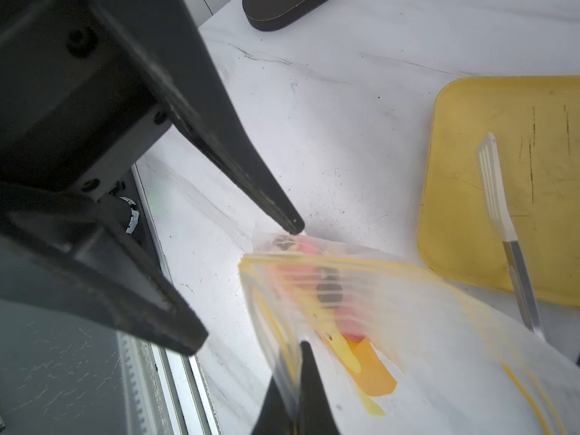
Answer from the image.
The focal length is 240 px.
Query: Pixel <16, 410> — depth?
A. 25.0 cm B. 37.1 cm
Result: B.
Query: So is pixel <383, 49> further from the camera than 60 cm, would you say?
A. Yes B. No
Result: B.
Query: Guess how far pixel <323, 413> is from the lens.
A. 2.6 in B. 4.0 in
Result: A.
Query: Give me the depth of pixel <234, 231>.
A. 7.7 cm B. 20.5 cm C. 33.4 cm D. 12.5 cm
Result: C.
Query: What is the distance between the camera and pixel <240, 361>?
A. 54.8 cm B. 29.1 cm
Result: B.
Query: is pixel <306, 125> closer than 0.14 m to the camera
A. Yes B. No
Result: B.
